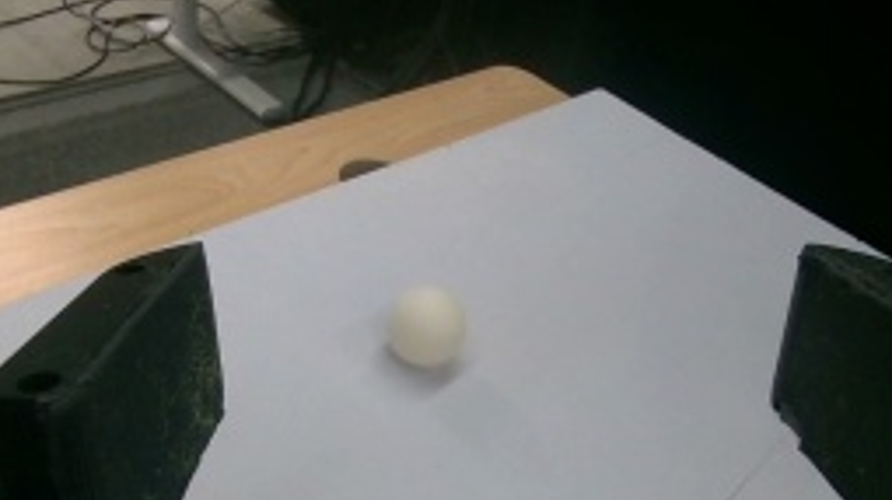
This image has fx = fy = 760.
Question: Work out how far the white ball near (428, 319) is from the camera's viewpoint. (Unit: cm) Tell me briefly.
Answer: From the viewpoint of this photo, the white ball near (428, 319) is 36.5cm away.

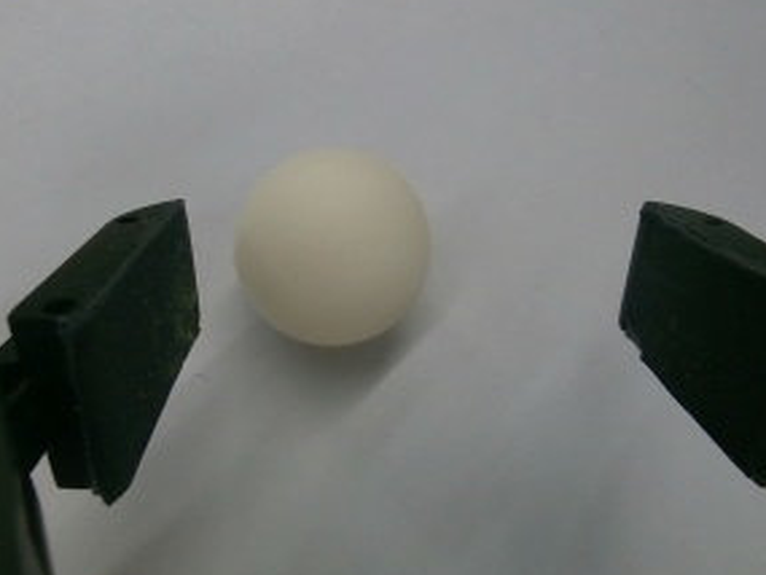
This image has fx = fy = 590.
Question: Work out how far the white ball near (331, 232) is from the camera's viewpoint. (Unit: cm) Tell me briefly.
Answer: From the viewpoint of this photo, the white ball near (331, 232) is 10.5cm away.

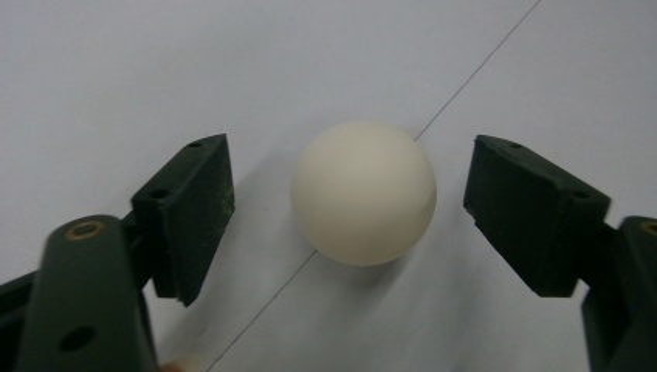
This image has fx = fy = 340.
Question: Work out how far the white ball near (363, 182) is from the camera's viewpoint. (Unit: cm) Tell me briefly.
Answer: From the viewpoint of this photo, the white ball near (363, 182) is 7.7cm away.

